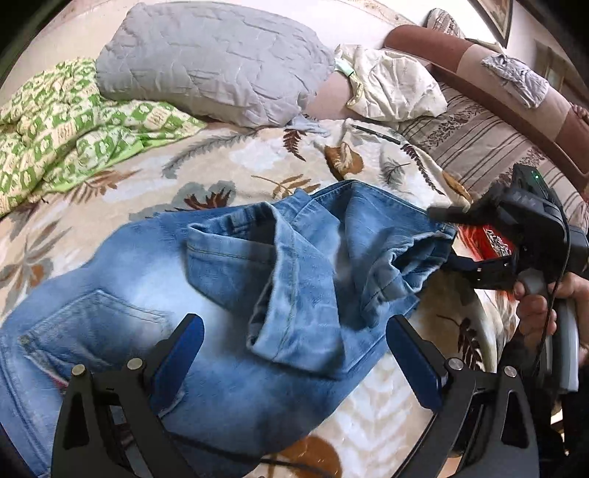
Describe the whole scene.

Rumpled denim clothing lies on a cream blanket with a leaf print, with a pillow and other fabrics behind it. A black gripper with blue pads reaches in from the bottom edge. On the right, a hand holds another black gripper device that is touching the denim.

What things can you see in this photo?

There are blue denim clothes, a leaf-patterned blanket, a grey pillow, a green and white patterned cloth, striped cushions, black grippers and a person's hand.

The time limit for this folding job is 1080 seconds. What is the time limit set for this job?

The time limit is 1080 seconds.

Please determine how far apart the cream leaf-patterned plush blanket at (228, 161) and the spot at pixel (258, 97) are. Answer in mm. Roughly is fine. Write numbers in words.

One hundred fifty-nine millimetres

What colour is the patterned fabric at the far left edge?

It is green and white.

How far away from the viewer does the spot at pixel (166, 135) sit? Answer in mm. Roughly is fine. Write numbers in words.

Three hundred forty-one millimetres

